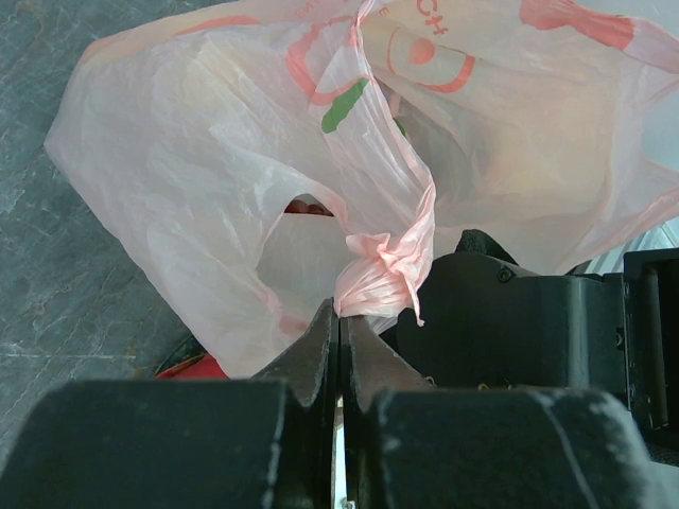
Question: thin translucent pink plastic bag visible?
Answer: yes

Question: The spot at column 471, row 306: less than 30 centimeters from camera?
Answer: yes

